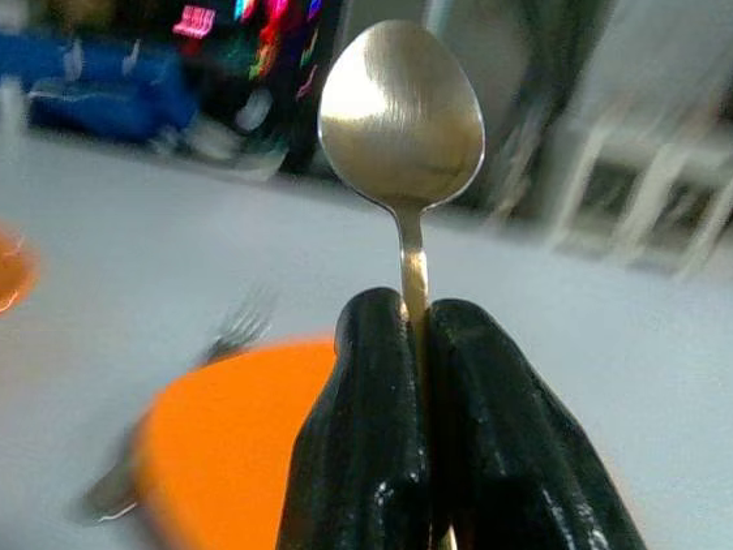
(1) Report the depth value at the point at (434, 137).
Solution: 13.0 cm
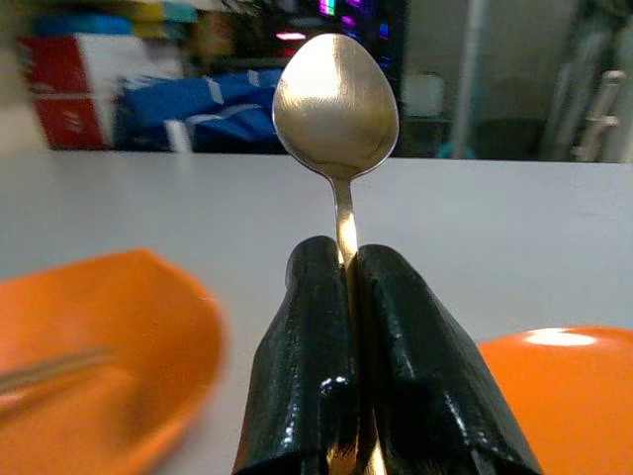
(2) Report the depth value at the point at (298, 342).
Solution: 6.2 cm
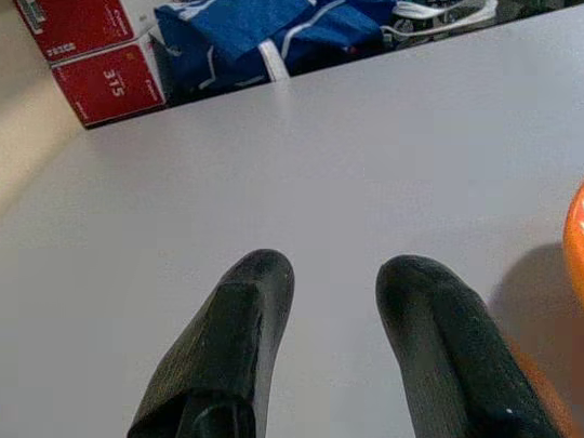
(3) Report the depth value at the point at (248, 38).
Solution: 66.0 cm
